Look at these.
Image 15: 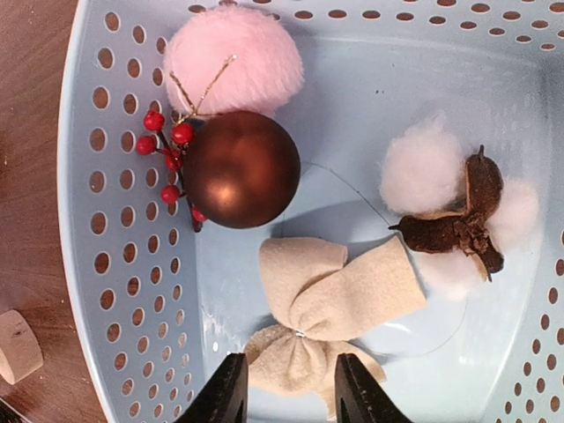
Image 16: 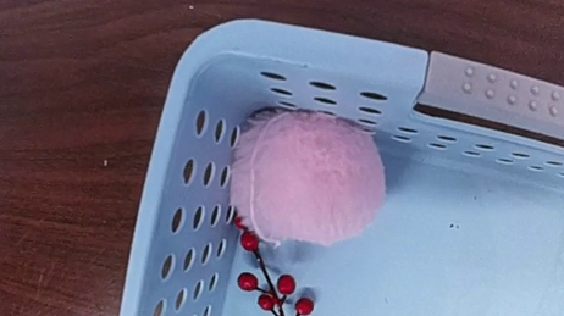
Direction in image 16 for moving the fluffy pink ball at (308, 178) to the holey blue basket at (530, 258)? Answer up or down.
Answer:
Down.
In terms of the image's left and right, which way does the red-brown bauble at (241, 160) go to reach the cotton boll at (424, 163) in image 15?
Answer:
Right.
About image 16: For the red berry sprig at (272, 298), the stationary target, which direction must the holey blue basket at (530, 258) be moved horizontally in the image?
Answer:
Left.
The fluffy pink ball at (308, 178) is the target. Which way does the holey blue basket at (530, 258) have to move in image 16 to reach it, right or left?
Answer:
Left.
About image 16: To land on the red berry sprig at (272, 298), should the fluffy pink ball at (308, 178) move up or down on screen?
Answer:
Down.
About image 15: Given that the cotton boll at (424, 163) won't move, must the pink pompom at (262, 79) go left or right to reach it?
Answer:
Right.
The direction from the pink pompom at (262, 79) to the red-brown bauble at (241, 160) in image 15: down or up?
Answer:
Down.
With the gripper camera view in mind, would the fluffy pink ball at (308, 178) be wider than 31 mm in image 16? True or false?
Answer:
True.
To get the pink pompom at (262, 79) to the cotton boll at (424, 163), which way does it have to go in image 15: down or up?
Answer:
Down.
